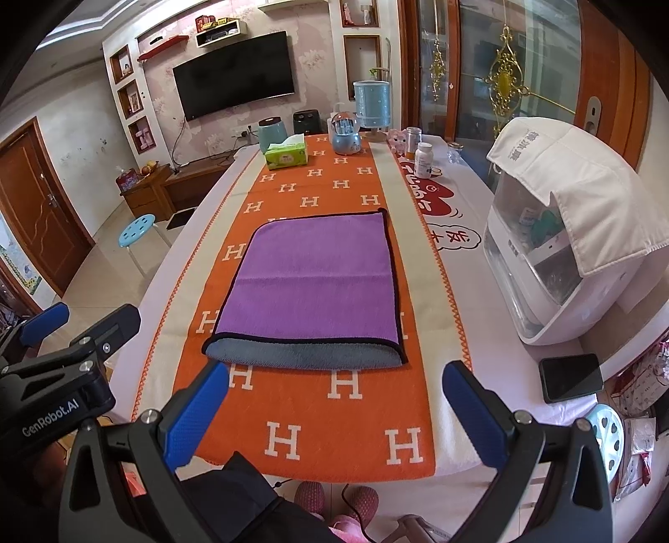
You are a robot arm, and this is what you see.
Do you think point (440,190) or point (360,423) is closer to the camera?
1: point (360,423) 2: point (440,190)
1
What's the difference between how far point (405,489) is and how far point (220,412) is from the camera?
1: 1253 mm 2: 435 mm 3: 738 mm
2
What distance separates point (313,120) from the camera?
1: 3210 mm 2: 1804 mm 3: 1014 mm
2
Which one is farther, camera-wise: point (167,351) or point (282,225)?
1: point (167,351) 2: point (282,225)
2
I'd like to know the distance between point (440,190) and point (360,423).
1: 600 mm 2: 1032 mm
1
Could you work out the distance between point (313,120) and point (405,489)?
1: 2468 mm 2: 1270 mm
1
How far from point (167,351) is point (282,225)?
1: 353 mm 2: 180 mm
1
